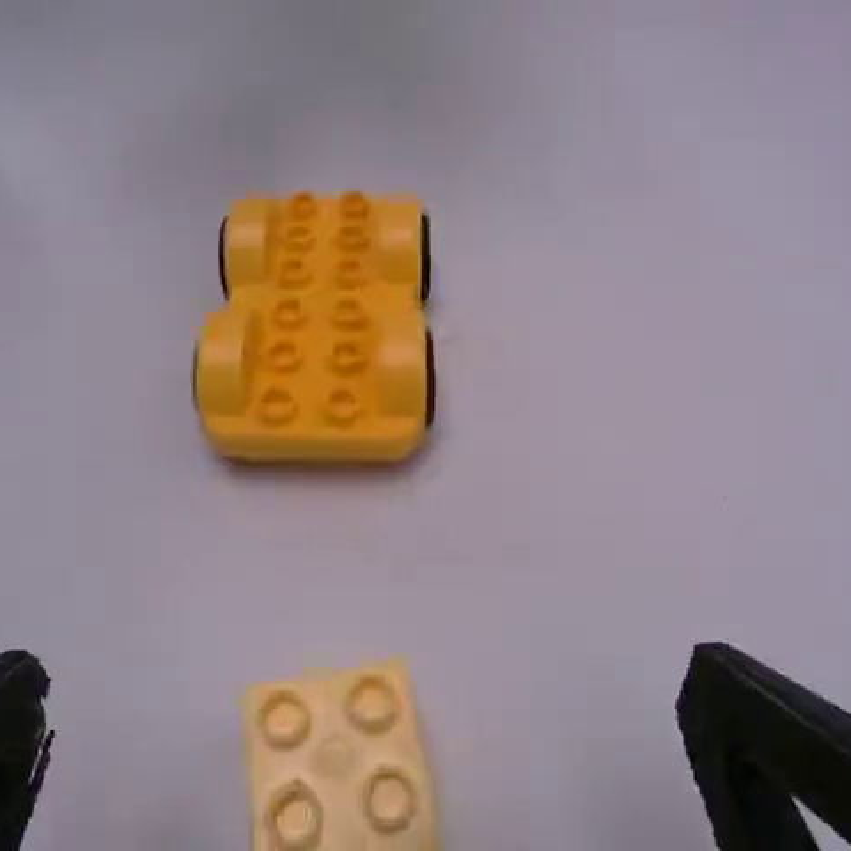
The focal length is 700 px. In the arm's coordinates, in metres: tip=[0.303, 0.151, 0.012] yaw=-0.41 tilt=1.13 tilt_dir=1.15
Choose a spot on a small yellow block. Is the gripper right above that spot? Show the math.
Small yellow block: at (344, 765)
Spot straight below the gripper: (367, 759)
Offset right in the image ≈ -0.004 m
Offset up in the image ≈ -0.001 m
Image right, in the arm's axes = (cos(yaw), sin(yaw)) = (cos(-0.41), sin(-0.41)) = (0.917, -0.399)
Image up, in the arm's axes = (-sin(yaw), cos(yaw)) = (0.399, 0.917)
Move = offset right · image right + offset up · image up = -0.004 · (0.917, -0.399) + (-0.001) · (0.399, 0.917) = (-0.004, 0.001) m
New position = tip + move = (0.303, 0.151) + (-0.004, 0.001) = (0.299, 0.152) m
Length of the move = √((-0.004)² + 0.001²) = 0.004 m
Lined up (within 0.02 m)? 0.004 < 0.02, so yes
